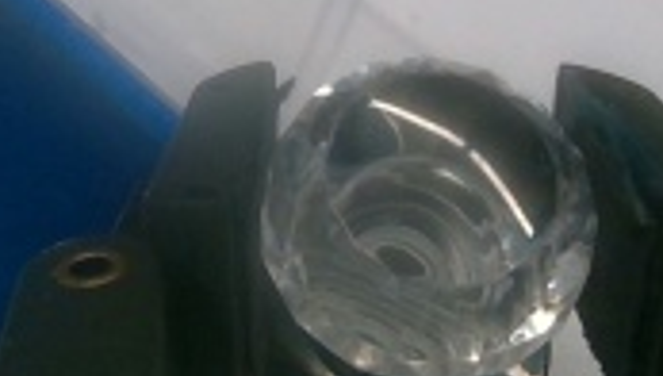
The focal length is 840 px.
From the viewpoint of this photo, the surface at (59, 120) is 20.7 cm away.
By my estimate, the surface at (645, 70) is 25.1 cm from the camera.
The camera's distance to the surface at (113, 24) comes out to 24.3 cm.
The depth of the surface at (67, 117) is 20.8 cm.
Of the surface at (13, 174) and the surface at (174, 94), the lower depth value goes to the surface at (13, 174).
